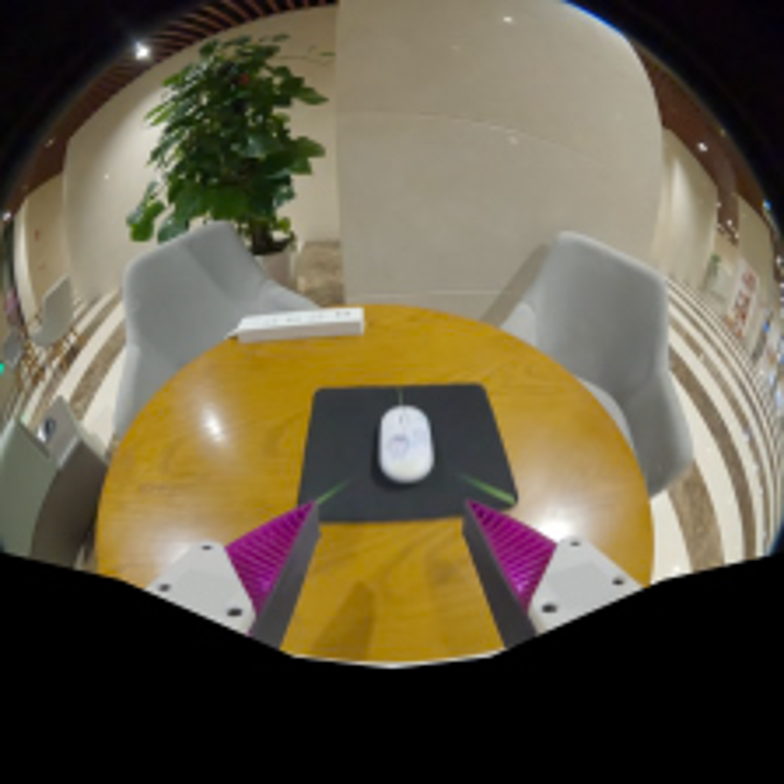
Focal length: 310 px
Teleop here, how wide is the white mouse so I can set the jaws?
0.055 m.

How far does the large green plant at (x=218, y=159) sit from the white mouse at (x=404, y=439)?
1.523 m.

